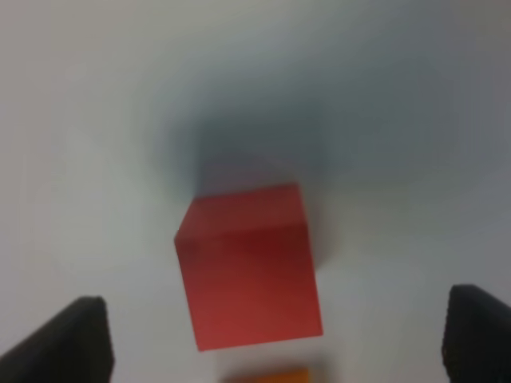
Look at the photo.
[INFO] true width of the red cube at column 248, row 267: 4.0 cm
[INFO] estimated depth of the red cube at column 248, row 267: 15.0 cm
